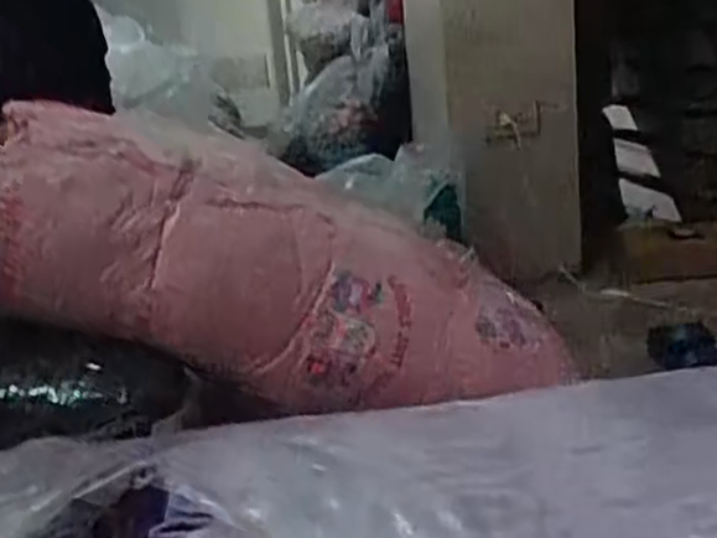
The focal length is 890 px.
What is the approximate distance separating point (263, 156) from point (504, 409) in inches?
19.71

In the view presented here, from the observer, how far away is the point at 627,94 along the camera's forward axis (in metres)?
1.99

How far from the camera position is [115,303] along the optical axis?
1.01 meters

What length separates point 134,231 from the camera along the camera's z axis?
41.03 inches

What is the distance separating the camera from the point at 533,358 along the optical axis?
3.720 ft

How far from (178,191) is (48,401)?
27.2 cm

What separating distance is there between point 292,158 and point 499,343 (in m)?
1.55

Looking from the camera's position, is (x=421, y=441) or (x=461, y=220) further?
(x=461, y=220)

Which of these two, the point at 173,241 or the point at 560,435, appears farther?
the point at 173,241

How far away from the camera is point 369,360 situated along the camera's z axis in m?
1.06

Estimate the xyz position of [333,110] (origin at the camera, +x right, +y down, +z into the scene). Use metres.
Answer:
(-0.064, -0.410, 2.322)

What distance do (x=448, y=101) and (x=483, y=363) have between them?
1.01 metres

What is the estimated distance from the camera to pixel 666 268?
6.324 feet

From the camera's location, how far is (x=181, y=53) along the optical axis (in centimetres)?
226.1

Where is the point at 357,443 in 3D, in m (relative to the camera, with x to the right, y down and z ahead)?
(-0.001, 0.162, 0.834)

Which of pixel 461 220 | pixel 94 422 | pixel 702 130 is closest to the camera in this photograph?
pixel 94 422

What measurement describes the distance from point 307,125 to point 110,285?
1459 mm

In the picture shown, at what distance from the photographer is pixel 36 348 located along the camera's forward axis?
1.03 m

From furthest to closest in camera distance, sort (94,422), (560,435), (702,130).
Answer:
(702,130)
(94,422)
(560,435)

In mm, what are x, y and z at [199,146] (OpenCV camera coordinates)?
(-202, -156, 1146)

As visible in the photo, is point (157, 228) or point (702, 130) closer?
point (157, 228)

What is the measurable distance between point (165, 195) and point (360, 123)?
52.25 inches

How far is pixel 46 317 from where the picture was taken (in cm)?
102.9
